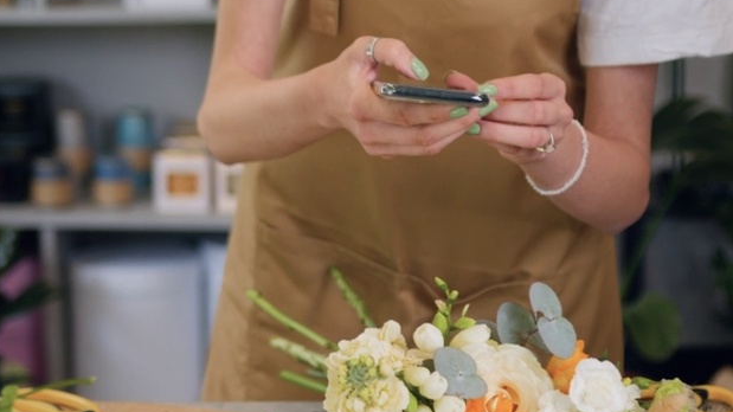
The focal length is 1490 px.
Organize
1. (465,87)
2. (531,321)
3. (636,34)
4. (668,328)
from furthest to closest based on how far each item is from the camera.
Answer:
(668,328) > (636,34) > (465,87) > (531,321)

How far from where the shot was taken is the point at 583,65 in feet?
5.25

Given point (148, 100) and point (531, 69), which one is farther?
point (148, 100)

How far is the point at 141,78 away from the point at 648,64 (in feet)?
7.03

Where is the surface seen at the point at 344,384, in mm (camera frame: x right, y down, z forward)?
(-14, 112, 943)

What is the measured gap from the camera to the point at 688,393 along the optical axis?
982mm

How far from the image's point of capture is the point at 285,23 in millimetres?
1682

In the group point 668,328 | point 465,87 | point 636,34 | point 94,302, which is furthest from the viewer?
point 94,302

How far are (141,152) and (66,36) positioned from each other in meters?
0.39

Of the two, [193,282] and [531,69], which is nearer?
[531,69]

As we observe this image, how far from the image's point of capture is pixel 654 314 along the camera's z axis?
2.70 m

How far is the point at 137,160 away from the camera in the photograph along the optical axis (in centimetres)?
337

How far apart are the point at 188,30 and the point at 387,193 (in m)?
1.96

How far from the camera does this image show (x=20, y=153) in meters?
3.28

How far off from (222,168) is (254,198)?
1.44 meters

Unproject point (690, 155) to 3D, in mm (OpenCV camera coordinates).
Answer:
(708, -110, 3218)

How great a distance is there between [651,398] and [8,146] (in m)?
2.49

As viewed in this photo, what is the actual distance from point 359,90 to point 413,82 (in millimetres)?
254

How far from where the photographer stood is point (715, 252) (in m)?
3.10

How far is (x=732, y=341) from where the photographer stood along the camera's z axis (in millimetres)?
3445

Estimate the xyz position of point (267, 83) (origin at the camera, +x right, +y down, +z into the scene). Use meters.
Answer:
(-0.10, -0.12, 1.49)

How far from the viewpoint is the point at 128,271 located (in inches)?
128

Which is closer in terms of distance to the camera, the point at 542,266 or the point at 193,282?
the point at 542,266
